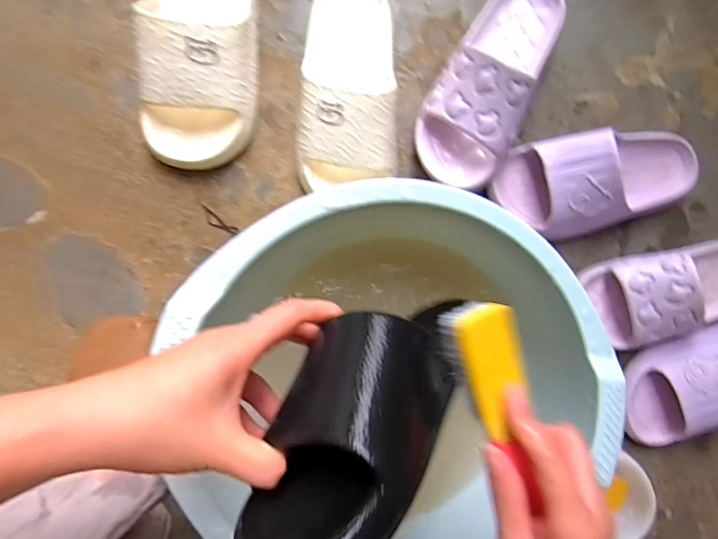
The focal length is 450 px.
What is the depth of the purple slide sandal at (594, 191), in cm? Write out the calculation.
Edges: (492, 199), (696, 154)
Actual size ~ 24.2 cm
Size in pixels = sqrt((696 - 492)**2 + (199 - 154)**2) = 209 px
Distance = focal length * actual size / size in pixels = 450 * 24.2 / 209 = 52.1 cm
